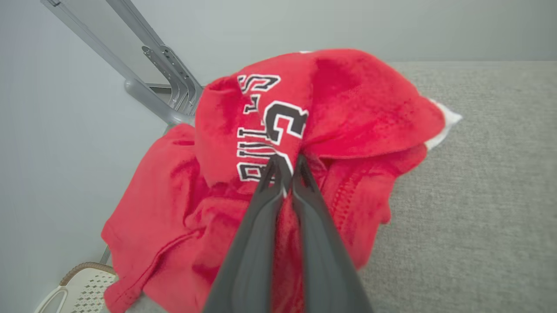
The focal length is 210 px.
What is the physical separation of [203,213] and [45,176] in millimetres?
469

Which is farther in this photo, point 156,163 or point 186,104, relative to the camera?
point 186,104

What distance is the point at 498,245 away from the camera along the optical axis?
10.0 centimetres

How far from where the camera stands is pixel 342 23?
428mm

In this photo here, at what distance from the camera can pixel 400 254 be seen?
0.110m

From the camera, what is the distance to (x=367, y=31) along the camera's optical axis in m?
0.426

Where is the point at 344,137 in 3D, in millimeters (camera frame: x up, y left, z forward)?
(6, -33, 105)

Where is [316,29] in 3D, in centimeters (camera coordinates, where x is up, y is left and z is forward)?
(25.8, -8.1, 45.2)

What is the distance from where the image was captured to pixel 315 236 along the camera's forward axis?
6.3 centimetres

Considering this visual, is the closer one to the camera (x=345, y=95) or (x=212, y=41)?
(x=345, y=95)

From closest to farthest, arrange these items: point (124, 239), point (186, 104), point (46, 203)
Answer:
point (124, 239), point (46, 203), point (186, 104)

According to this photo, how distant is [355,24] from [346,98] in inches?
16.09

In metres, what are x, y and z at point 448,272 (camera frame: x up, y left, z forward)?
(-0.062, -0.085, 0.101)

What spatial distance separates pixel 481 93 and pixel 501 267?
0.119 metres

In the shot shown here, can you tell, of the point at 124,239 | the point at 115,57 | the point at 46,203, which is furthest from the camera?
the point at 115,57

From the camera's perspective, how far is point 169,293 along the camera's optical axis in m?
0.132

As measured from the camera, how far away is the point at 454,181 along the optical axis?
0.121m

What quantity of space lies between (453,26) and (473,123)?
14.52 inches

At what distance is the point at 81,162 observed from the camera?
437 millimetres

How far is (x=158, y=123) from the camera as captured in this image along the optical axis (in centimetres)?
61.1

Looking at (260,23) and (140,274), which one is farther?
(260,23)

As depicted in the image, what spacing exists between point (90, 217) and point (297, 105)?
1.960 feet

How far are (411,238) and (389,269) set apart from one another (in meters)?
0.021
